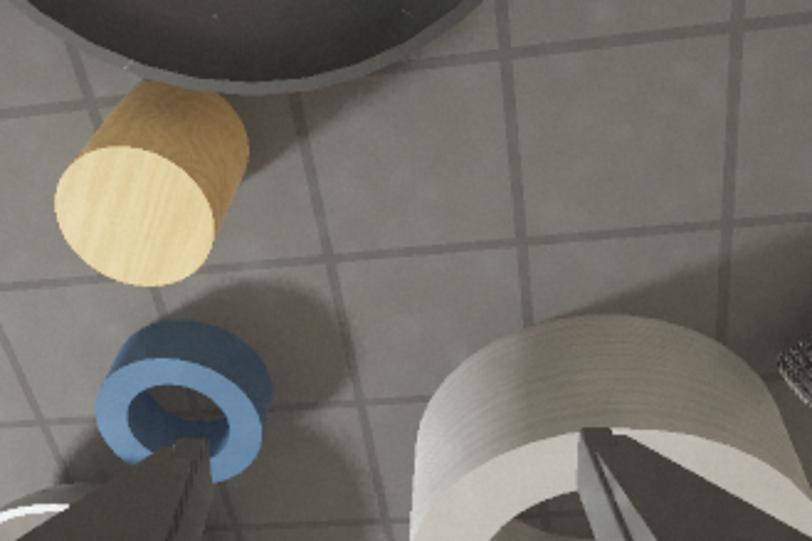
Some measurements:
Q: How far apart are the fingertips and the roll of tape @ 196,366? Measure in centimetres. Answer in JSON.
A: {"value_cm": 13.5}
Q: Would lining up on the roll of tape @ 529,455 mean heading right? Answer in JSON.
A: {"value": true}
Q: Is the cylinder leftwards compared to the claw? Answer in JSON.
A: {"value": true}
